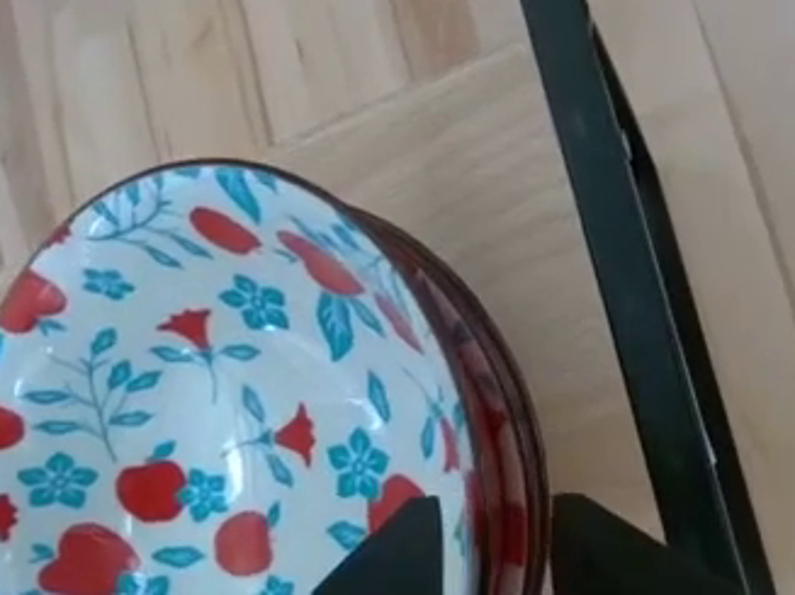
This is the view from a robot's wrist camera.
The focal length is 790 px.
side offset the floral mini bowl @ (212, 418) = Left: 2.0in
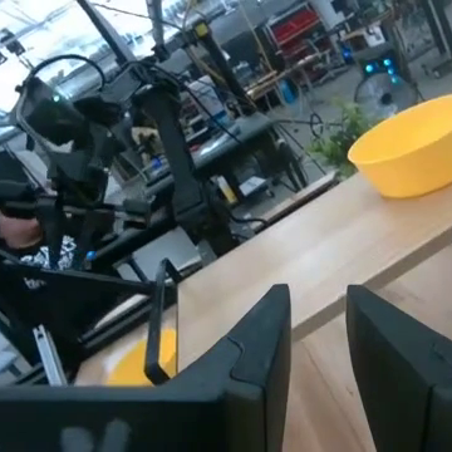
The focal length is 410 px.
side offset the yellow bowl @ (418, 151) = Right: 3.8in
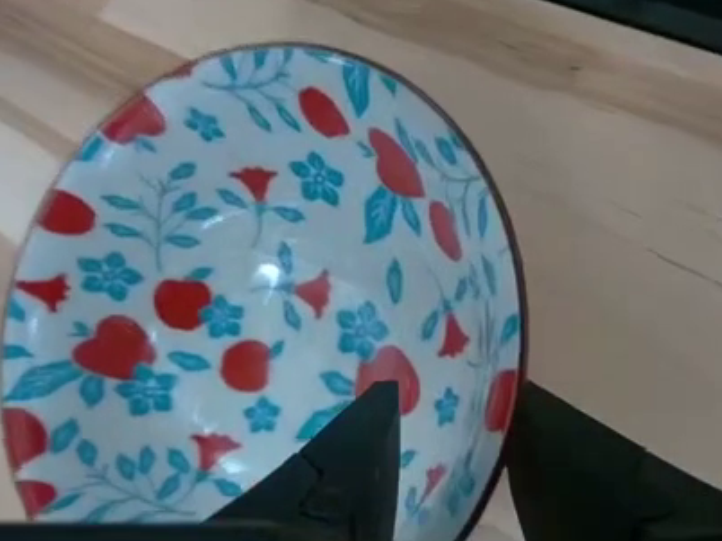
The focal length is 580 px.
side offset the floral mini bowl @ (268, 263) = Left: 1.9in
